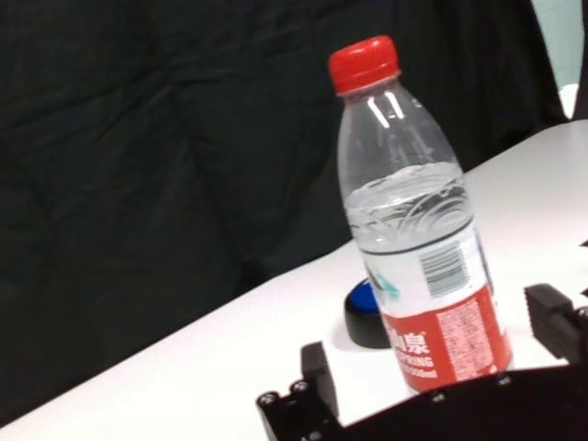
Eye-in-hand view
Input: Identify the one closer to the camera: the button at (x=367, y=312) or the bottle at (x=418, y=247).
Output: It's the bottle.
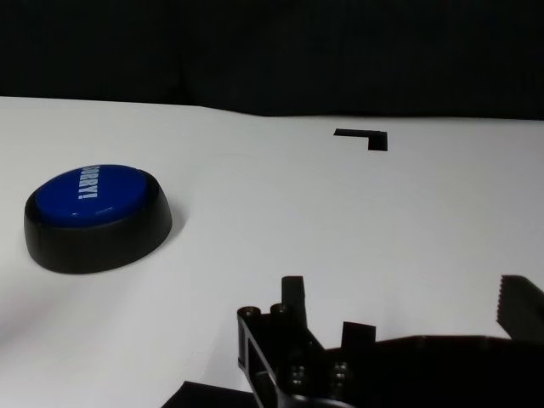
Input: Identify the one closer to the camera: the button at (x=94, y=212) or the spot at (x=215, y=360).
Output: It's the spot at (x=215, y=360).
